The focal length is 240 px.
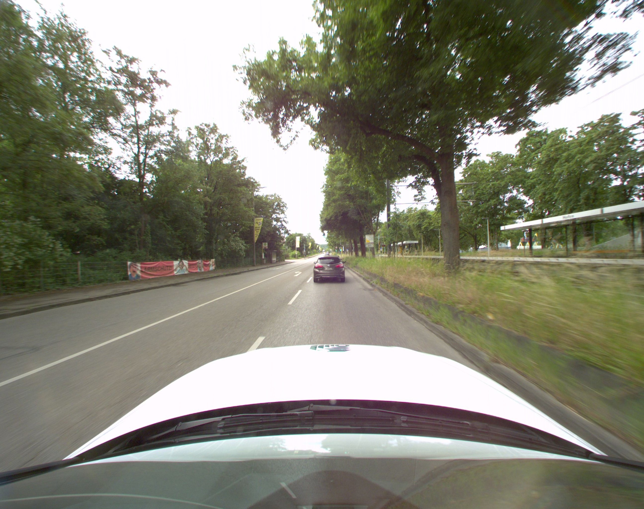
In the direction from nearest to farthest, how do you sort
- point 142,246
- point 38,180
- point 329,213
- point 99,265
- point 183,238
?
point 38,180 < point 99,265 < point 142,246 < point 183,238 < point 329,213

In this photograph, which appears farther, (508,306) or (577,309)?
(508,306)

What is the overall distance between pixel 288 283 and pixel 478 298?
388 inches

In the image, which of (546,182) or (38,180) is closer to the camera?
(38,180)

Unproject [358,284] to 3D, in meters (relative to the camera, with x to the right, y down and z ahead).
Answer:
(1.60, 1.55, 12.03)

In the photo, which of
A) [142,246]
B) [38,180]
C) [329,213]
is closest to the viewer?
[38,180]

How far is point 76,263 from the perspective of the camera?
38.3 feet

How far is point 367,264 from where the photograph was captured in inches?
668

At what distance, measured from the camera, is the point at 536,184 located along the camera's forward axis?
75.5 feet

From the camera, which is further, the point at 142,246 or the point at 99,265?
the point at 142,246

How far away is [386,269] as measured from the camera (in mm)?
11778

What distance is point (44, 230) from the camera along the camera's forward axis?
9.74 m

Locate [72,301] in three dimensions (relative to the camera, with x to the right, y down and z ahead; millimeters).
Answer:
(-8326, 1564, 7909)

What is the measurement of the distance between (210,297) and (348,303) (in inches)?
204

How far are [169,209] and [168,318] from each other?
14053 millimetres

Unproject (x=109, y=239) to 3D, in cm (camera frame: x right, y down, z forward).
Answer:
(-1357, -81, 1506)

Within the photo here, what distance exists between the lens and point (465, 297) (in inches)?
184

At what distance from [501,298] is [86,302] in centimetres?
1201

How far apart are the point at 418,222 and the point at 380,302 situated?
43.4m

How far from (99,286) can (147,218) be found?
19.5 feet

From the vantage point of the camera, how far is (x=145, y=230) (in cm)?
1568

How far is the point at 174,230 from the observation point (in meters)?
17.8

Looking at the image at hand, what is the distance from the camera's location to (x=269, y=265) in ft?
119
